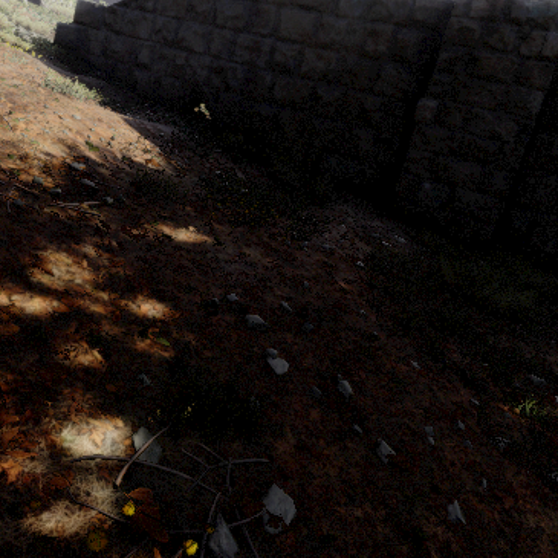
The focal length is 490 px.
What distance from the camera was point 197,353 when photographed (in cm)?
242

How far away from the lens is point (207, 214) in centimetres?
419

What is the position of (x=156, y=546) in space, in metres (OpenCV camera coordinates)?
(-0.36, 0.76, 1.54)

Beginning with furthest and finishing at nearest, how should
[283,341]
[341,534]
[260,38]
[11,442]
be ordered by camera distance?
[260,38], [283,341], [341,534], [11,442]

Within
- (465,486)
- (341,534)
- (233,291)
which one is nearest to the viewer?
(341,534)

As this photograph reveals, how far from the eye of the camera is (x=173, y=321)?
2.53 m

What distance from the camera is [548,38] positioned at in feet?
17.4

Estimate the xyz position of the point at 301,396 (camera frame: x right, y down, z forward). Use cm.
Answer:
(10, 54, 245)

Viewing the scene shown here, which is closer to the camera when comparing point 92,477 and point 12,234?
point 92,477

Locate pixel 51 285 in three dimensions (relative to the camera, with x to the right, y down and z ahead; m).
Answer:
(-1.08, 0.02, 2.30)

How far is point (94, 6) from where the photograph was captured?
8025 millimetres

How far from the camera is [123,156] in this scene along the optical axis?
4.25 meters

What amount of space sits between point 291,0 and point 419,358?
19.3 feet

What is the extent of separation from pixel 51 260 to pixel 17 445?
1.01m

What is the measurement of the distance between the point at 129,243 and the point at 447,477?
84.1 inches

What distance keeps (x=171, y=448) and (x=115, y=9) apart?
8435mm

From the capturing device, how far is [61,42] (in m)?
8.44

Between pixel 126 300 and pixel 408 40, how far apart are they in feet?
18.4

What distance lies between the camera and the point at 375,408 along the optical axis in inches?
102

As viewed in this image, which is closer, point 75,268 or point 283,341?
point 75,268

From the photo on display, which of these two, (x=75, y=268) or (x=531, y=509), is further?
(x=75, y=268)

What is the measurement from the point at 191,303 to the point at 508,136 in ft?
15.5

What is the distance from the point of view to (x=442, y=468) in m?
2.36
